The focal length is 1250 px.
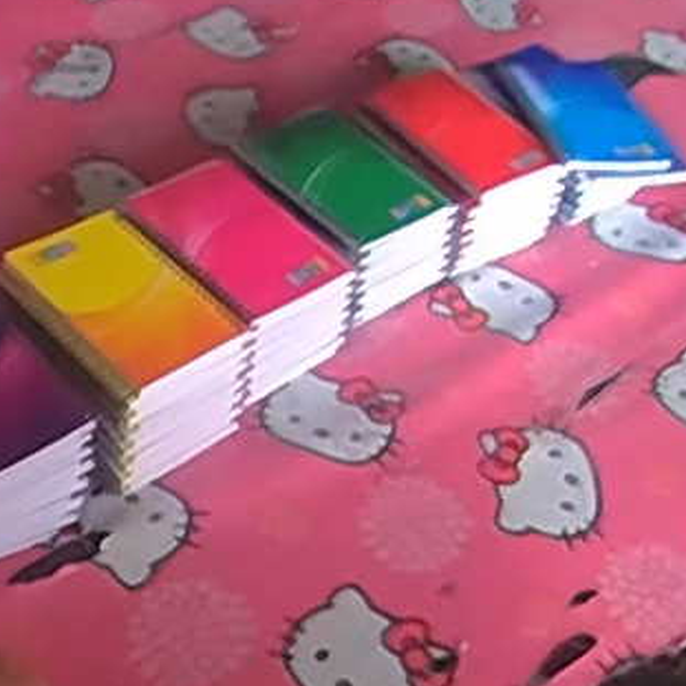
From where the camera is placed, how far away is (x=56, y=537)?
69.2 cm

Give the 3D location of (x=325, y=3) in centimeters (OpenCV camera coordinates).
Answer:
(-1.6, -31.6, 115.4)

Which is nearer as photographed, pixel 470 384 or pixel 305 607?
pixel 305 607

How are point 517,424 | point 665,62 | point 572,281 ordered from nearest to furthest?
point 517,424, point 572,281, point 665,62

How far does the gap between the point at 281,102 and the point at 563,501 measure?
1.372 ft

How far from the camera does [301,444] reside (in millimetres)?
770

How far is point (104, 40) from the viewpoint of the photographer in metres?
1.051

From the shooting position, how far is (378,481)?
29.64 inches

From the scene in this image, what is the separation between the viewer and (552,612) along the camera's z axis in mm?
718

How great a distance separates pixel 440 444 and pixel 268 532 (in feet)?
0.434

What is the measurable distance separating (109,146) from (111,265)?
0.257 m

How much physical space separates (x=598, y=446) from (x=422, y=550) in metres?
0.147

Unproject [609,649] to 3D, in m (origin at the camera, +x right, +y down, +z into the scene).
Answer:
(0.144, 0.166, 0.706)

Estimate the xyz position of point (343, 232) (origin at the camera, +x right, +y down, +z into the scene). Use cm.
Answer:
(0.0, -7.0, 79.9)

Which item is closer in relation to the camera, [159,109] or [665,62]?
[159,109]

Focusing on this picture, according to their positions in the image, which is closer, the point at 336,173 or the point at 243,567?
the point at 243,567

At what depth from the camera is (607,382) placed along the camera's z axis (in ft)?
2.704

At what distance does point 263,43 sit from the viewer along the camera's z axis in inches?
42.43

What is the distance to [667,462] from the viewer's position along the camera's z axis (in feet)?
2.660

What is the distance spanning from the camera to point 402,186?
83.8 cm

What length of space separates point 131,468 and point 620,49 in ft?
2.358

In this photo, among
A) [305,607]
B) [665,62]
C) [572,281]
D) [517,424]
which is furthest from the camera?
[665,62]

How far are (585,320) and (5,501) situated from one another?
1.399ft
